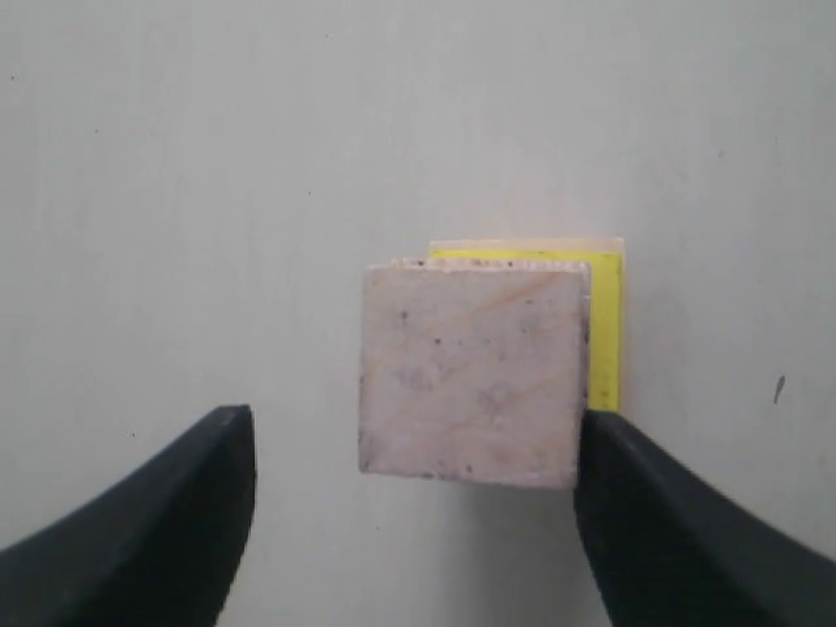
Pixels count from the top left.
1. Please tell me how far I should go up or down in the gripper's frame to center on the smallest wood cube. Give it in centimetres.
1.9 cm up.
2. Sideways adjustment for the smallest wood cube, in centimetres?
0.9 cm right.
